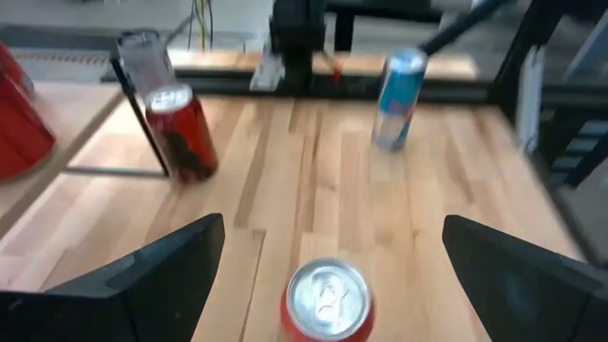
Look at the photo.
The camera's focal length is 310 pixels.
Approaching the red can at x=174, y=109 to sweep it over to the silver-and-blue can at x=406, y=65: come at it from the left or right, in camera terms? left
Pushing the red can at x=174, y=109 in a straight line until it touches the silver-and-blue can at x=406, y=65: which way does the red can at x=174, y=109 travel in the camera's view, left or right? right
